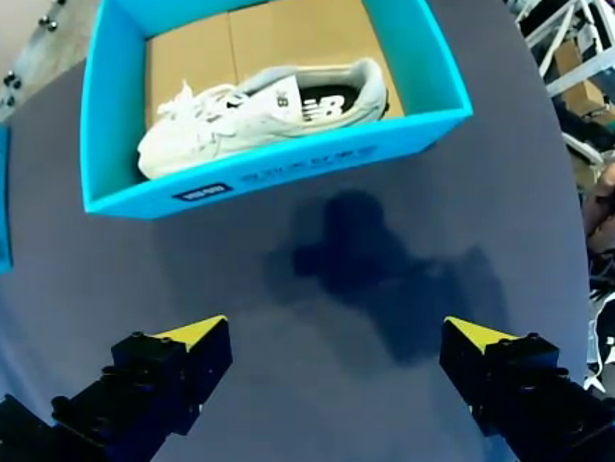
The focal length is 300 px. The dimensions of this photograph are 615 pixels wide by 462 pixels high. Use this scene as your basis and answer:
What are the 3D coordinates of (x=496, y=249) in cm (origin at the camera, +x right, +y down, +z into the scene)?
(26.8, 3.0, 36.0)

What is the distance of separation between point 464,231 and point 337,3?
0.390 m

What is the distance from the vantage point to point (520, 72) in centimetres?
36.0

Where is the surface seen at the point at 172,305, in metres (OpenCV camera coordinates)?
(-0.184, 0.101, 0.362)

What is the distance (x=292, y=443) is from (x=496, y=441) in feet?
1.218

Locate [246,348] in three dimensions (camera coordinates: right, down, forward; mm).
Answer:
(-82, 155, 362)

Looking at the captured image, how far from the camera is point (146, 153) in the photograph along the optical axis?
0.293 m

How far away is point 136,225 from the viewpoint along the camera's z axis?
0.362 m

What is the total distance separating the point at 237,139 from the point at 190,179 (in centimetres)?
6.4

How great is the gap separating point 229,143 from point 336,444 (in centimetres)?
43.1

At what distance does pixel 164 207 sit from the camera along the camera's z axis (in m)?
0.305

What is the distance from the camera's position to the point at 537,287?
36.0 centimetres

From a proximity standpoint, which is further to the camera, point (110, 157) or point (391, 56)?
point (391, 56)

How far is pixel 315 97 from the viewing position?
0.310 meters

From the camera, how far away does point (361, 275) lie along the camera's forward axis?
0.361 meters

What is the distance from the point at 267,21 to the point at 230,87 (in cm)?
18.9

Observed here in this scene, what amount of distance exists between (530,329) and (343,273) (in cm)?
33.0

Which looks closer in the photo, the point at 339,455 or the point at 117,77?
the point at 117,77

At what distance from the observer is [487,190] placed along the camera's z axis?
36.0 cm

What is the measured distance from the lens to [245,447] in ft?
1.187

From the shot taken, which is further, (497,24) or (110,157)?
(497,24)
